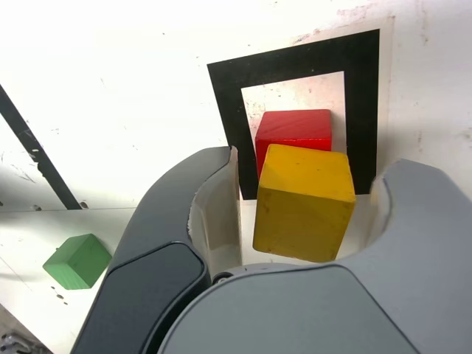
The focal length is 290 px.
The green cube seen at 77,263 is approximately 2.2 inches in width.
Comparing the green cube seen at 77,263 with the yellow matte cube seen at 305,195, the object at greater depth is the green cube.
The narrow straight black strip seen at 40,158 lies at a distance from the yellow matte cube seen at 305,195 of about 10.0 inches.
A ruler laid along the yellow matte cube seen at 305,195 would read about 2.1 inches.
